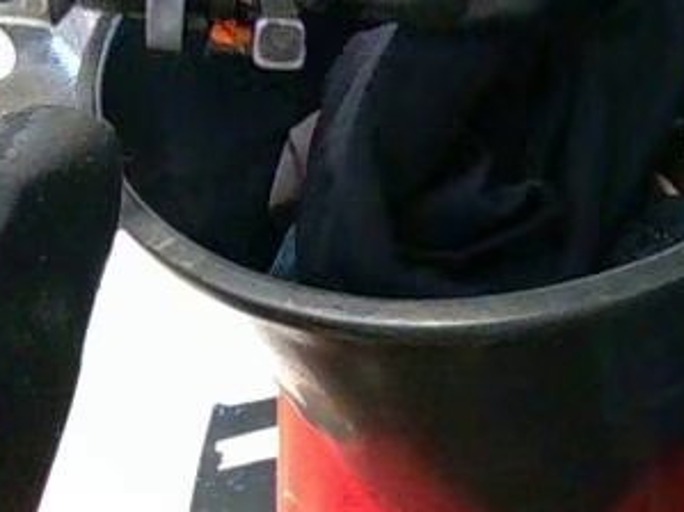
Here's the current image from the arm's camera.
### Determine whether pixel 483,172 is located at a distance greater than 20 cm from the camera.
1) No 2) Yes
2)

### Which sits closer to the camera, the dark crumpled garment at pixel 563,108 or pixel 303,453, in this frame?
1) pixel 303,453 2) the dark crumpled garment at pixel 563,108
2)

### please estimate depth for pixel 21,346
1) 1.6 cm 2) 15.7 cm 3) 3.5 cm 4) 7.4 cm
4)

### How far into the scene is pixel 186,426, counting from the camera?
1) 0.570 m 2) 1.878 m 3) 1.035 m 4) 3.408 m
3)

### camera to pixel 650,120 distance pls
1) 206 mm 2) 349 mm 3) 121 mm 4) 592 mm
2)

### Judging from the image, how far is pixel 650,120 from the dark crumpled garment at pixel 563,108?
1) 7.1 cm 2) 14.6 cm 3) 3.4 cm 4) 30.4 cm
3)

